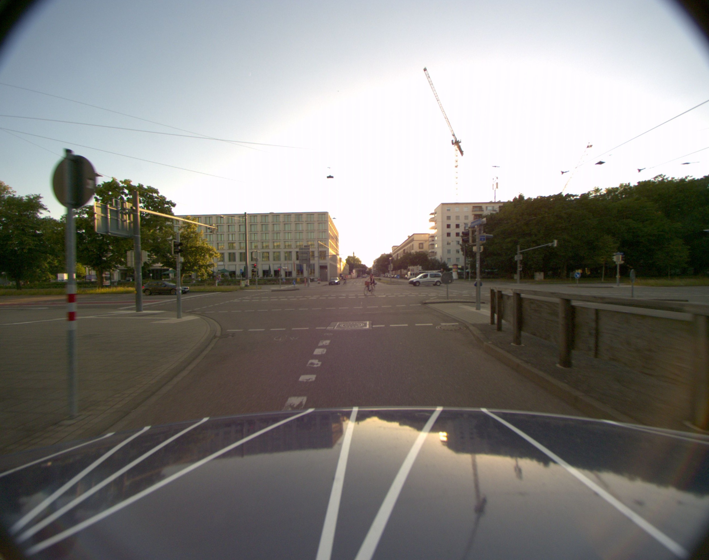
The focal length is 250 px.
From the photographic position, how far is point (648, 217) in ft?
141

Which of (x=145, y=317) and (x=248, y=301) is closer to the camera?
(x=145, y=317)

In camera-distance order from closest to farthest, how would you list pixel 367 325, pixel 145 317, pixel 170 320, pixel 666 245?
1. pixel 367 325
2. pixel 170 320
3. pixel 145 317
4. pixel 666 245

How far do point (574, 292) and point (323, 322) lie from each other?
66.1 feet

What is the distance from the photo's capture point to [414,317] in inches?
370

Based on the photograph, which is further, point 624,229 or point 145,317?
point 624,229

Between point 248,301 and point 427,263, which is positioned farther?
point 427,263

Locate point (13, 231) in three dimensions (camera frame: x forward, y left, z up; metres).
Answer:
(38.40, 52.84, 7.88)

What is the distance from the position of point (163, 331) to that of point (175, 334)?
2.73ft

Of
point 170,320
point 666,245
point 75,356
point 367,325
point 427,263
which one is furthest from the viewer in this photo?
point 427,263

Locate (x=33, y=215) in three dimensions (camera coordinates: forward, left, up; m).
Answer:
(39.74, 51.47, 10.71)

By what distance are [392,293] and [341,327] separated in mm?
12566

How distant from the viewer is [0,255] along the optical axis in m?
36.8

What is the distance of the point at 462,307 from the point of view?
11.3 m

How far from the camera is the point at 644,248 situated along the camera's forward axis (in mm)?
41035

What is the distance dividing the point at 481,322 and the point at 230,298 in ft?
65.2

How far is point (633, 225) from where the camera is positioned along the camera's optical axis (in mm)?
40746

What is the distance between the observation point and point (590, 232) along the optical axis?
1631 inches

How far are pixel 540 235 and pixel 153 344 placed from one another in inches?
2047

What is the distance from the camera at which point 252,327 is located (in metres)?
8.86

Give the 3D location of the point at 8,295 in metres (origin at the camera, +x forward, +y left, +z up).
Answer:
(28.67, 40.02, -1.43)

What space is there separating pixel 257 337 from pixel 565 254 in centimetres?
5284

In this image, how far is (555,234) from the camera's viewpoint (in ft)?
138
